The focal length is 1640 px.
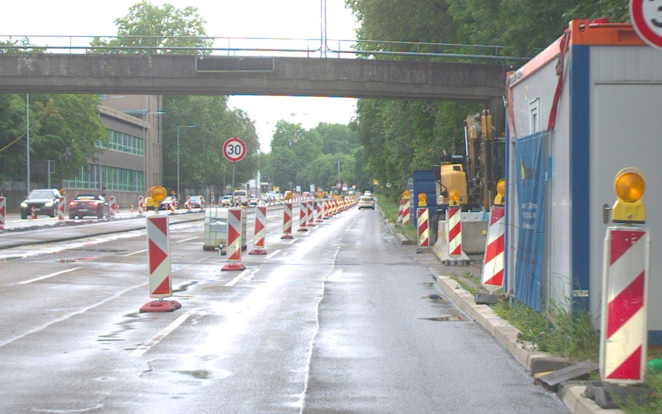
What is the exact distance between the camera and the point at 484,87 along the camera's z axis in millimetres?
51980

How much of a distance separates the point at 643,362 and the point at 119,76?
132 ft

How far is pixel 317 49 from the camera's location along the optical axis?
52.0 meters

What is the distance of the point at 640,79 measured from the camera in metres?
14.2

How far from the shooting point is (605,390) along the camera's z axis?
11081 mm

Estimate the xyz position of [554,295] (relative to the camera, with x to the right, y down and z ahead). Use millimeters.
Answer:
(2203, 871, 16162)

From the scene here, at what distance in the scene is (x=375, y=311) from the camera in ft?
70.1

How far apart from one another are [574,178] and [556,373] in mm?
2369

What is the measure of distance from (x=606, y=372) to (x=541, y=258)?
5.77m

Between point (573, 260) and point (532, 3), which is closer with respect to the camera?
point (573, 260)

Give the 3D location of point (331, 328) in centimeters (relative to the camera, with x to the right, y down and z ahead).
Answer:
(0, 138, 1877)

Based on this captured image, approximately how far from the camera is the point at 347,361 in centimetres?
1507

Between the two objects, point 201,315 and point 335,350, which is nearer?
point 335,350

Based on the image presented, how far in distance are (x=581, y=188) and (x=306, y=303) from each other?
8.91m

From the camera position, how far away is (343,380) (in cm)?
1348

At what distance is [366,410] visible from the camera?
1153 cm

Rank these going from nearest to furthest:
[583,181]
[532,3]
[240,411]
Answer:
[240,411] → [583,181] → [532,3]

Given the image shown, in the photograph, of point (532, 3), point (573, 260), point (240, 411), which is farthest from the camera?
point (532, 3)

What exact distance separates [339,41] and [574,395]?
40896 millimetres

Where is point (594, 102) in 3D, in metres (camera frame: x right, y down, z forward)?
(2.27, -0.90, 14.15)

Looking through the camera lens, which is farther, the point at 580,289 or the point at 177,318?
the point at 177,318

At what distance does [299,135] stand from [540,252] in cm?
2398

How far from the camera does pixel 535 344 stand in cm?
1442
